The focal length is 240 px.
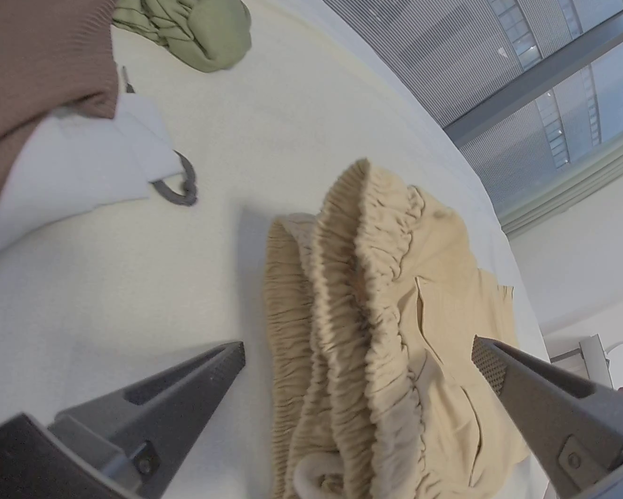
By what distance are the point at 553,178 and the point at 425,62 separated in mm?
1201

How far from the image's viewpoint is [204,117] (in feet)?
0.436

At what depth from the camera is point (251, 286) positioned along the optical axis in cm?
11.6

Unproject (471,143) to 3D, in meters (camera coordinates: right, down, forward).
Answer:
(0.920, -0.609, 1.133)

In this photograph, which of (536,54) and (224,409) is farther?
(536,54)

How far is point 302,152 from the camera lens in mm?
181

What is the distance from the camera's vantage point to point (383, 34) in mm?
835

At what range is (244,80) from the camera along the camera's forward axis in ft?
0.555

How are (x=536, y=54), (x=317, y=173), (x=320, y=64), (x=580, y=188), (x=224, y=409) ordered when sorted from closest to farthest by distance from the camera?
(x=224, y=409)
(x=317, y=173)
(x=320, y=64)
(x=536, y=54)
(x=580, y=188)

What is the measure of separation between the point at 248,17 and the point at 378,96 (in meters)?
0.337

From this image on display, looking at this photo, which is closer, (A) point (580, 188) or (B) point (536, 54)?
(B) point (536, 54)

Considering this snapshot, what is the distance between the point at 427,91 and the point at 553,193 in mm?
1162

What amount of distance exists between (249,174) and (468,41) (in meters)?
1.380

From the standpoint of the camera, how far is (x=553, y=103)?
80.5 cm

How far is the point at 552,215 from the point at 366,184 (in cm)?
217.0

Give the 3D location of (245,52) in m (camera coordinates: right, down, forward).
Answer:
(-0.058, -0.151, 0.154)

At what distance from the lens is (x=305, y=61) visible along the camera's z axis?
25.5cm

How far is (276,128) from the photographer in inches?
6.77

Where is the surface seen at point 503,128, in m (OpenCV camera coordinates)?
(1.081, -0.685, 1.015)

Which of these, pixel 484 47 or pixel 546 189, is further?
pixel 546 189

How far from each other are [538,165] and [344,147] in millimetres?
1815

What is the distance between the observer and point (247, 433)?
0.280ft

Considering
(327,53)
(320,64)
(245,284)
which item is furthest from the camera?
(327,53)
